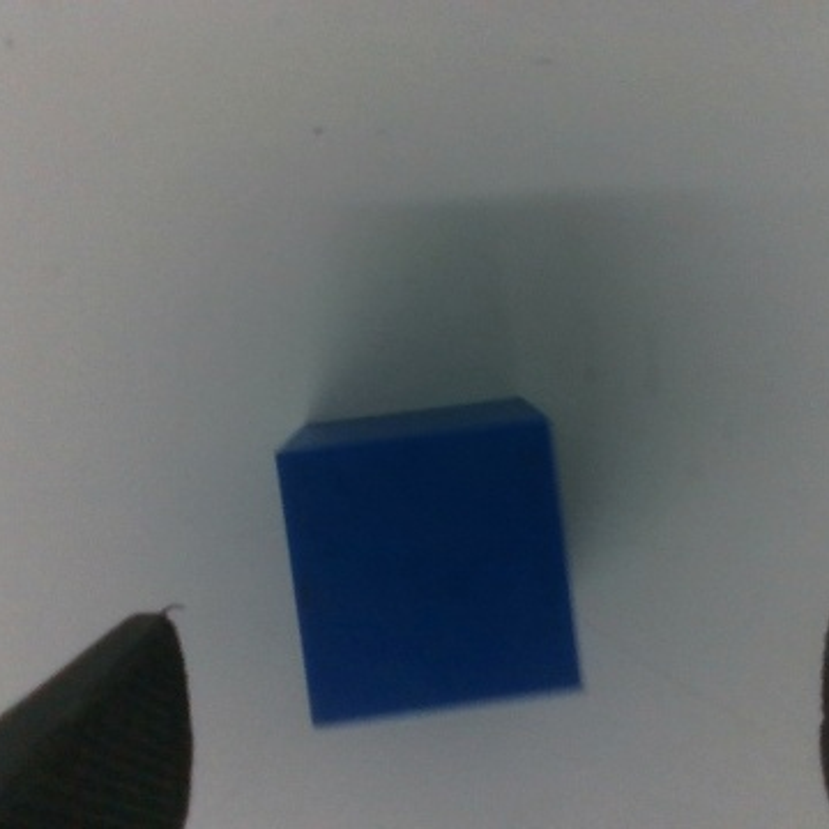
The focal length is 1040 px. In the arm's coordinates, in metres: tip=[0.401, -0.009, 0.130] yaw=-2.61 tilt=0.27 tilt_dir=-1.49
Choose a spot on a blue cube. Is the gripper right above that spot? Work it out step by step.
Blue cube: pixel (429, 560)
Where the gripper would land: (450, 552)
Offset right in the image: about -0.003 m
Offset up in the image: about -0.002 m
Image right, in the arm's axes = (cos(yaw), sin(yaw)) = (cos(-2.61), sin(-2.61)) = (-0.862, -0.507)
Image up, in the arm's axes = (-sin(yaw), cos(yaw)) = (0.507, -0.862)
Move = offset right * image right + offset up * image up = -0.003 * (-0.862, -0.507) + (-0.002) * (0.507, -0.862) = (0.002, 0.003) m
Target = tip + move = (0.401, -0.009) + (0.002, 0.003) = (0.403, -0.006) m
Distance to move = sqrt(0.002^2 + 0.003^2) = 0.004 m
Lined up (within 0.02 m)? 0.004 < 0.02, so yes
